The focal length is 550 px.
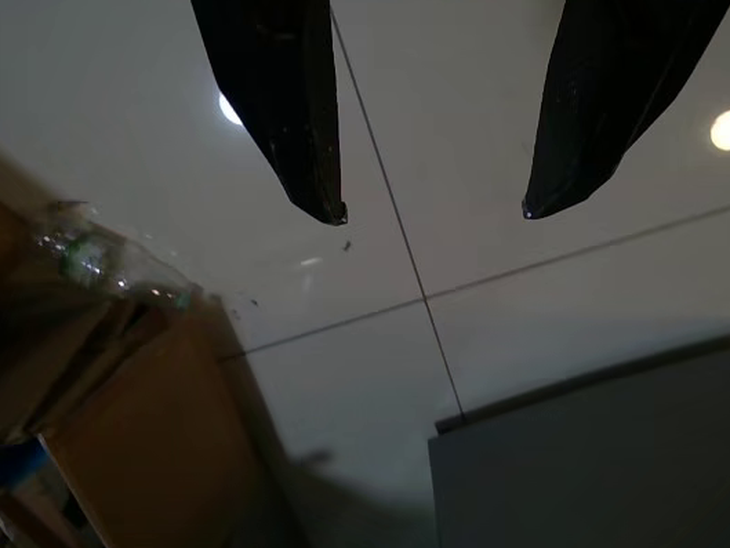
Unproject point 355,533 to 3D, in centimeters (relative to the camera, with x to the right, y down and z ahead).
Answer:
(-1.3, 37.2, 77.8)

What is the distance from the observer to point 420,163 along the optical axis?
571 mm

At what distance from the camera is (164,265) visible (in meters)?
0.642

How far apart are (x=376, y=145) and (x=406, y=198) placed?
2.55 inches

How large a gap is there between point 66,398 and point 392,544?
0.537 meters

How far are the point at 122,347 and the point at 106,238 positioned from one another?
14.7 cm

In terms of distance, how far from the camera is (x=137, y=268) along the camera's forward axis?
24.95 inches

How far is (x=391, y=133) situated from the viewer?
1.833 ft

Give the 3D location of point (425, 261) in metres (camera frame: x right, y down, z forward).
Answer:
(0.070, -0.014, 0.619)

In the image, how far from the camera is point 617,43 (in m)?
0.069

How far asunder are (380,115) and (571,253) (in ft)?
0.867

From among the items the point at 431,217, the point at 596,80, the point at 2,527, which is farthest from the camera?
the point at 431,217

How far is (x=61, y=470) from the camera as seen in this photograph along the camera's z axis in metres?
0.370

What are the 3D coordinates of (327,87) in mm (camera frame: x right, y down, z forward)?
(-6, -29, 87)

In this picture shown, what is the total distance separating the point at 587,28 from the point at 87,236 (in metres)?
0.646

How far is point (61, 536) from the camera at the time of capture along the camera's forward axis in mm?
392

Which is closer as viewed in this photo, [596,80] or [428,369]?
[596,80]

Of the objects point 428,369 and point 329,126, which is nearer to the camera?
point 329,126

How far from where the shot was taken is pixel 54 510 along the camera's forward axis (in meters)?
0.397

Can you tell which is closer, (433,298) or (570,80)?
(570,80)

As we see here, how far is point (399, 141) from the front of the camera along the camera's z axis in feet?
1.843

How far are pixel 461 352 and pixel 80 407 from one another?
1.356 feet

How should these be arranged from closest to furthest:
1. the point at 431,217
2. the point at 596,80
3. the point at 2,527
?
the point at 596,80 → the point at 2,527 → the point at 431,217
